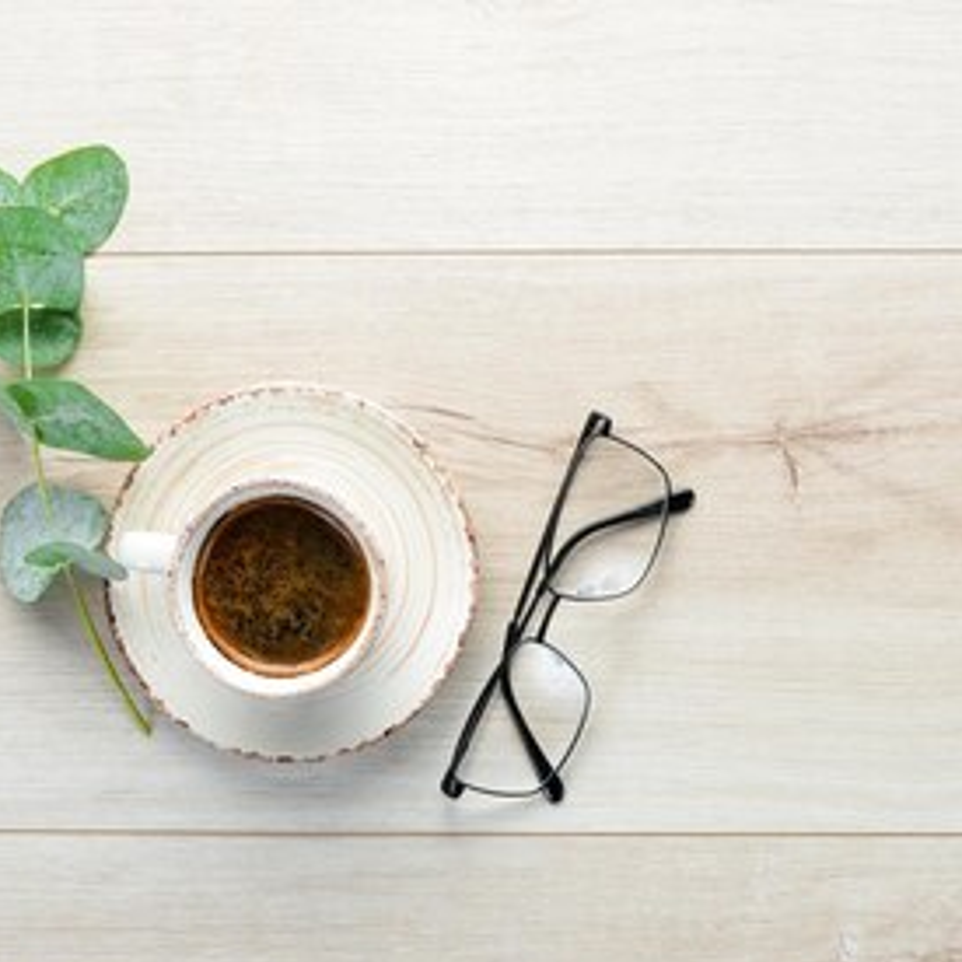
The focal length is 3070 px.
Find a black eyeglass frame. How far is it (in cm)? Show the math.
Location: (547, 606)
Edges: (484, 792), (631, 442)
Size in pixels = sqrt((631 - 484)**2 + (792 - 442)**2) = 380 px
True size ~ 13.5 cm
Depth = focal length * true size / size in pixels = 3070 * 13.5 / 380 = 109.1 cm
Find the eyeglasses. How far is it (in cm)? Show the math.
Location: (557, 575)
Edges: (491, 792), (634, 446)
Size in pixels = sqrt((634 - 491)**2 + (792 - 446)**2) = 374 px
True size ~ 13.4 cm
Depth = focal length * true size / size in pixels = 3070 * 13.4 / 374 = 110.0 cm
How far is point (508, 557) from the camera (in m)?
1.10
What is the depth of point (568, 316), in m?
1.10
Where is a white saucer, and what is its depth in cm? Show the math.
Location: (372, 498)
Edges: (288, 386), (320, 757)
Size in pixels = sqrt((320 - 288)**2 + (757 - 386)**2) = 372 px
True size ~ 13.0 cm
Depth = focal length * true size / size in pixels = 3070 * 13.0 / 372 = 107.3 cm
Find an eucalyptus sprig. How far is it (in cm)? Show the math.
Location: (40, 344)
Edges: (26, 176), (145, 729)
Size in pixels = sqrt((145 - 26)**2 + (729 - 176)**2) = 566 px
True size ~ 19.7 cm
Depth = focal length * true size / size in pixels = 3070 * 19.7 / 566 = 106.9 cm
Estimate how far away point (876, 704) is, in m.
1.10
